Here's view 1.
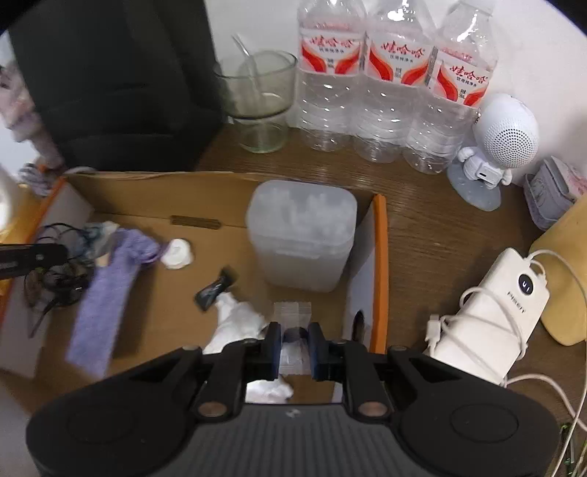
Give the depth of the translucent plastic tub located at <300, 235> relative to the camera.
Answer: 0.163 m
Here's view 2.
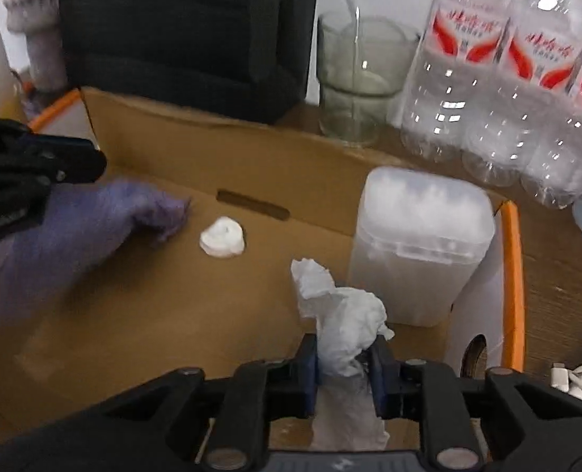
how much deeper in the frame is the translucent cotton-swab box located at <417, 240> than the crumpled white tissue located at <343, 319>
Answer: 0.056 m
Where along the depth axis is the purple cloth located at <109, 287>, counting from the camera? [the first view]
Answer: 0.203 m
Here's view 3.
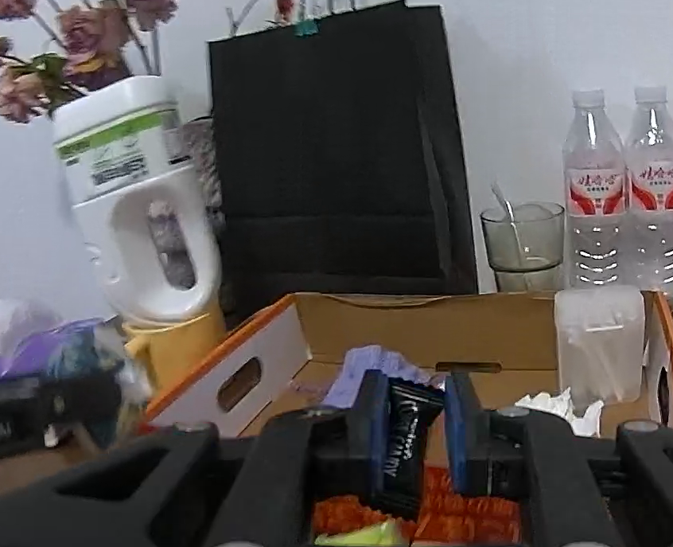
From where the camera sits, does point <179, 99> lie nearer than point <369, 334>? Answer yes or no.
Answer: no
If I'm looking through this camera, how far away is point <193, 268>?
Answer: 0.532 m
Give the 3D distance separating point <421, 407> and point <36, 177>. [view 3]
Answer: 1.059 m
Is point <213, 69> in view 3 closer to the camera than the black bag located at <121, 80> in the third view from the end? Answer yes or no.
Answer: no
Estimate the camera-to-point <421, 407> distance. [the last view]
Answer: 0.124 m
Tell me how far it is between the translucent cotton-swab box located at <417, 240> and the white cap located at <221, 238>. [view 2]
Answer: 0.127 m
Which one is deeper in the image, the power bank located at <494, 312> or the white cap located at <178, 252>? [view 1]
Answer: the white cap
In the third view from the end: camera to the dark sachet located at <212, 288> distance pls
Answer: 0.218 m
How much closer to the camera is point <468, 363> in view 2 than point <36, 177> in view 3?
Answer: 0.811 m
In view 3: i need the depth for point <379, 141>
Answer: 0.540 m
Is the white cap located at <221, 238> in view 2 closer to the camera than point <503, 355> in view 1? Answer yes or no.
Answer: no
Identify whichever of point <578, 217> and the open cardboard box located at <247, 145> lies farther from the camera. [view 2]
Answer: point <578, 217>
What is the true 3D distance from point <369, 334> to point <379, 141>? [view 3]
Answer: 0.177 m
